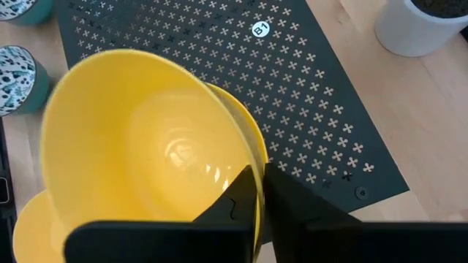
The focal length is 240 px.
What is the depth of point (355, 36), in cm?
34.1
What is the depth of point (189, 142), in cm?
14.2
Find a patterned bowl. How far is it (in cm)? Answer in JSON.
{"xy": [23, 81], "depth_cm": 39.9}
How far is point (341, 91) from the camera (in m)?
0.182
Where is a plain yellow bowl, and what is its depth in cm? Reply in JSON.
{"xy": [147, 150], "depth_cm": 14.9}
